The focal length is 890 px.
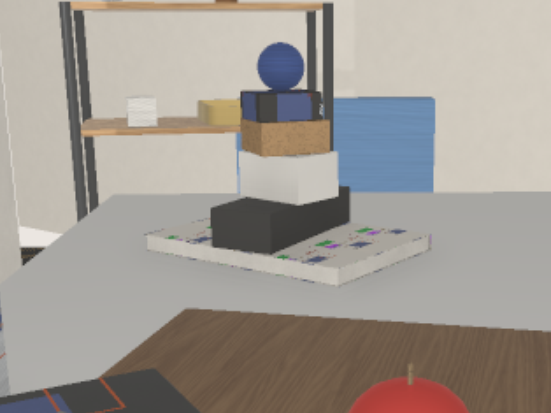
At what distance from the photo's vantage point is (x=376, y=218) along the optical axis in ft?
3.597

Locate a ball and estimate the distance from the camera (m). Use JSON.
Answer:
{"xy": [281, 67], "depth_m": 0.885}

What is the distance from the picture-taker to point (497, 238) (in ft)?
3.221

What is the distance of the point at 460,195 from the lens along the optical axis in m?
1.239

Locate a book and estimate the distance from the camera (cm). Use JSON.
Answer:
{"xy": [304, 259], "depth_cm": 83.5}

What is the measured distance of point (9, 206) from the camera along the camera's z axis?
1761mm
